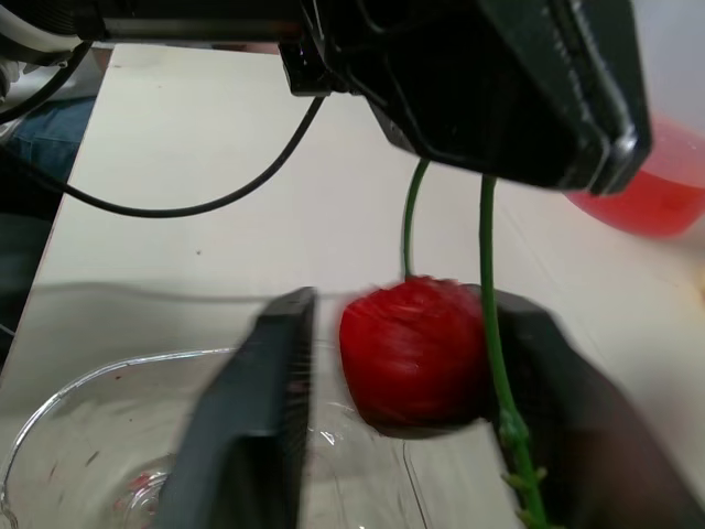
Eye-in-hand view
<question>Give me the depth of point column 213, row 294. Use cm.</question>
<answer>29 cm</answer>
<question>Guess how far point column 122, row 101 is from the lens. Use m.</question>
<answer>0.43 m</answer>
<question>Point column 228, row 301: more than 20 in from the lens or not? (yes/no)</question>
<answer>no</answer>
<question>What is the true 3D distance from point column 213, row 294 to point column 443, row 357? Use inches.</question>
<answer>10 in</answer>
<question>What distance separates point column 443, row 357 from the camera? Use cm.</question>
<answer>7 cm</answer>
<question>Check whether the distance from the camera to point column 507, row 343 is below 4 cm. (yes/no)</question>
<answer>no</answer>
